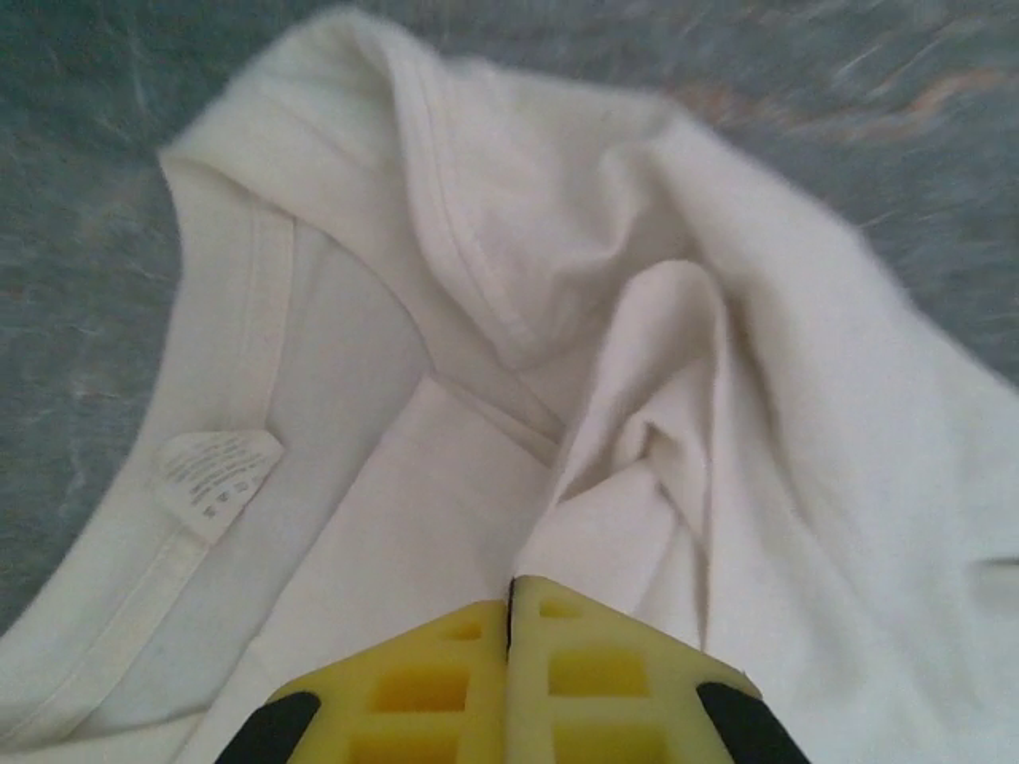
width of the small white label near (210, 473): 2.5 cm.
